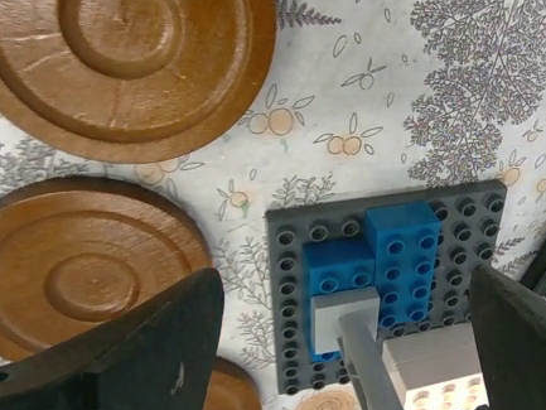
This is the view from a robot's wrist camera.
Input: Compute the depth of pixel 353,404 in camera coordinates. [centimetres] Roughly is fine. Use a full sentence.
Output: The distance between the camera and pixel 353,404 comes out to 36 centimeters.
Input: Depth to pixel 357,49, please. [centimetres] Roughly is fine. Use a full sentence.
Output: Pixel 357,49 has a depth from the camera of 23 centimeters.
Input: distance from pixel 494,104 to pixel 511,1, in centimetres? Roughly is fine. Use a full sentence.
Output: As the crow flies, pixel 494,104 to pixel 511,1 is 5 centimeters.
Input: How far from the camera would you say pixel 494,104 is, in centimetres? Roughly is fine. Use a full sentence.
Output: Looking through the camera, pixel 494,104 is about 25 centimeters away.
